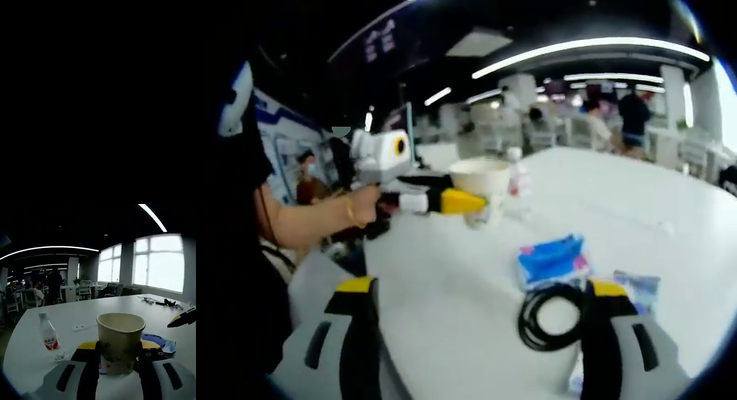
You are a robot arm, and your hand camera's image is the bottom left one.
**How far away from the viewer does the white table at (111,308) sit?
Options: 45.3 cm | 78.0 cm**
78.0 cm

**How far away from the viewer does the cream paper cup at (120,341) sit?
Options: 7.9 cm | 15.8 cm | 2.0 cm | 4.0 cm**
7.9 cm

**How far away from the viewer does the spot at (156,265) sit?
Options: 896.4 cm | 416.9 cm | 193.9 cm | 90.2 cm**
193.9 cm

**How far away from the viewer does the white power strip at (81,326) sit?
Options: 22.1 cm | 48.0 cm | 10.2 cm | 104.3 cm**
48.0 cm

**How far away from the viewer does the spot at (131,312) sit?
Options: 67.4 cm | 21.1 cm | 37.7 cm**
67.4 cm

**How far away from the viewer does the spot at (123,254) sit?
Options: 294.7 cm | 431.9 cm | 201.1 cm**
294.7 cm

